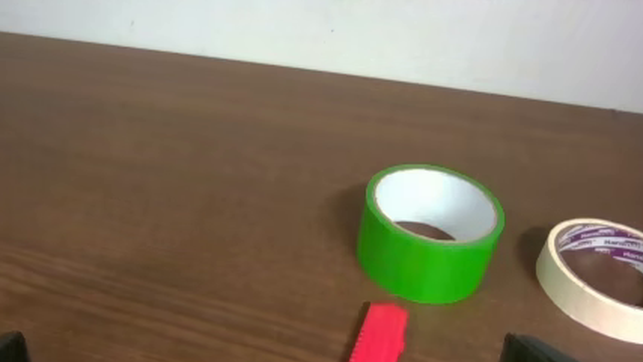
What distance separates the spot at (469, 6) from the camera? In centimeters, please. Roughly 56.2 cm
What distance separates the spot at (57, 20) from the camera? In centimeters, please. Roughly 63.4 cm
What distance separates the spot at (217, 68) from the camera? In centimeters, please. Roughly 60.9 cm
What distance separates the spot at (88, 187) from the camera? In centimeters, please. Roughly 38.9 cm
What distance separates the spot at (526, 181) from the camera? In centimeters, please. Roughly 45.9 cm
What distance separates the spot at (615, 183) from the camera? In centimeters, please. Roughly 47.2 cm
